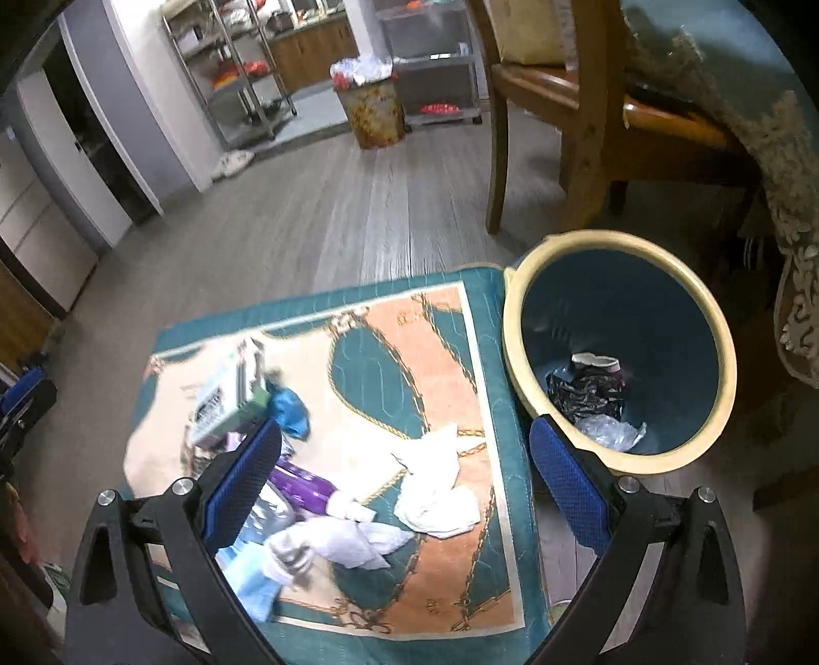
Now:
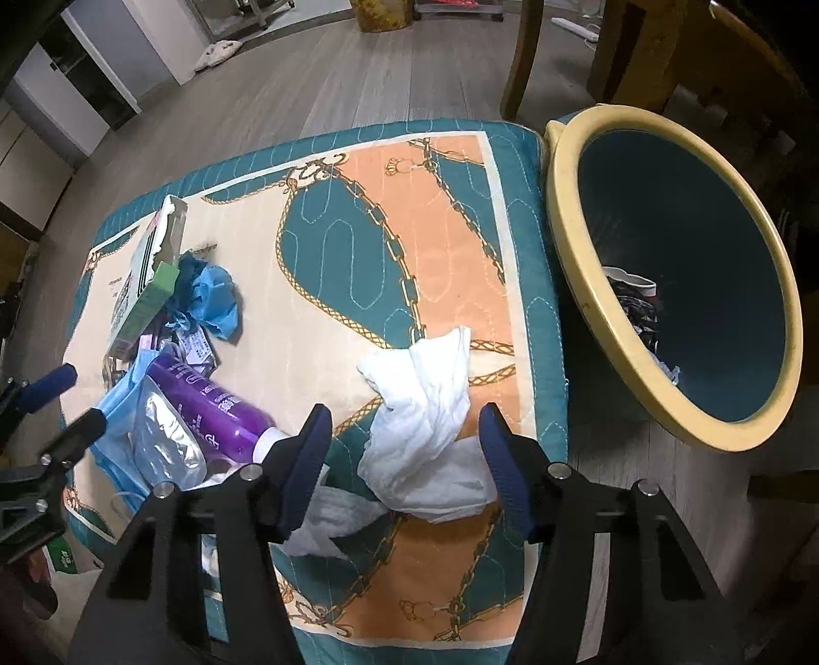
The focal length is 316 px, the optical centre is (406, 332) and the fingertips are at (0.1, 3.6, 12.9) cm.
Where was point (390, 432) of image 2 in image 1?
[413, 487]
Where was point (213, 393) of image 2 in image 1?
[296, 471]
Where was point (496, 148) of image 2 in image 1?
[470, 295]
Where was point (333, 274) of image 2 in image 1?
[370, 395]
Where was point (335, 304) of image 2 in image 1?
[373, 414]
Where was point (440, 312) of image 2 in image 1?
[438, 415]
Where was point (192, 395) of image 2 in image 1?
[283, 473]
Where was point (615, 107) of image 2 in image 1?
[556, 239]
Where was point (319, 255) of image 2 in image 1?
[359, 383]
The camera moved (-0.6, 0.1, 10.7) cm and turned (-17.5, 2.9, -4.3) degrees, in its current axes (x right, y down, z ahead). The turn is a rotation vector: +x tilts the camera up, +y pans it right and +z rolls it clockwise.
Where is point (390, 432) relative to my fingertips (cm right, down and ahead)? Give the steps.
Match in image 1: (413, 487)
Lens distortion: too large to triangulate
Estimated depth ~ 13.5 cm
Right of the camera = (x - centre x) * depth / focal length = (390 - 406) * 13.5 / 316 = -0.7 cm
Down from the camera = (y - centre y) * depth / focal length = (432 - 332) * 13.5 / 316 = 4.3 cm
Offset = (right, down, depth) - fingertips = (-0.7, 4.3, 13.5) - (0.1, 3.6, 12.9) = (-0.8, 0.7, 0.6) cm
Between the fingers? yes
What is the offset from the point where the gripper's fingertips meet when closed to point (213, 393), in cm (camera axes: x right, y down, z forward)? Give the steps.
Match in image 1: (296, 471)
Lens distortion: too large to triangulate
Estimated depth ~ 14.3 cm
Right of the camera ~ -10.3 cm
Down from the camera ~ 3.2 cm
Offset = (right, down, depth) - fingertips = (-10.3, 3.2, 14.3) - (0.1, 3.6, 12.9) = (-10.4, -0.4, 1.4) cm
Between the fingers? no
